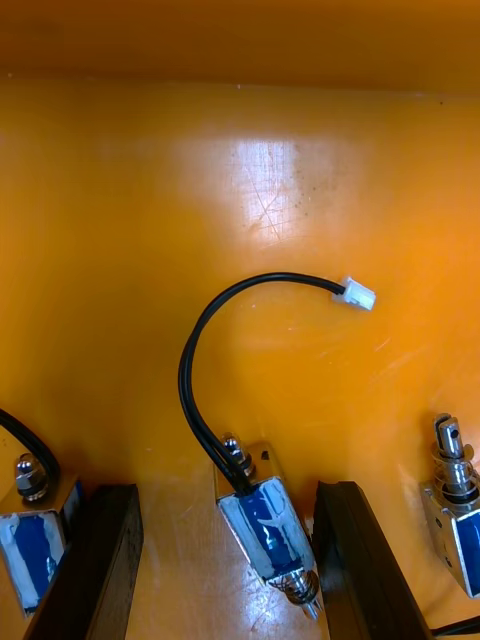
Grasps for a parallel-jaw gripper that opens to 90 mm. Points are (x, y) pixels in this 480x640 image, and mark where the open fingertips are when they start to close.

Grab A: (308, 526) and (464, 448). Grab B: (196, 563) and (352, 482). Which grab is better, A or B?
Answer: B

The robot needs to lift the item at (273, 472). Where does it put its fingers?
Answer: [[191, 535], [331, 475]]

